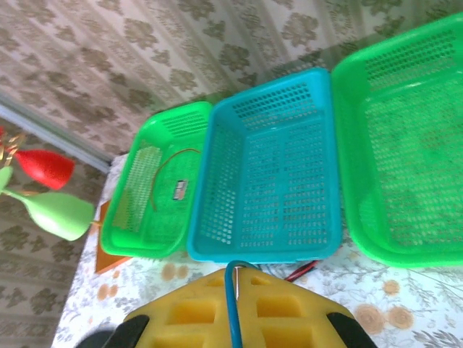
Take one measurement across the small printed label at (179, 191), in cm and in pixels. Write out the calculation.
Real size ≈ 5.2 cm
Edges: (178, 200), (182, 180)
Size in pixels = √((182 − 178)² + (200 − 180)²) = 20 px
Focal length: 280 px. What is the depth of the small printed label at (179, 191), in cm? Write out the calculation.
Depth = focal length × real size / size in pixels = 280 × 5.2 / 20 = 72.8 cm
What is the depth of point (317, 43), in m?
0.542
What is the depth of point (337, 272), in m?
0.449
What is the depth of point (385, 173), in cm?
47.7
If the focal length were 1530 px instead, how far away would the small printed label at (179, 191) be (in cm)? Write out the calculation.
Depth = focal length × real size / size in pixels = 1530 × 5.2 / 20 = 397.8 cm
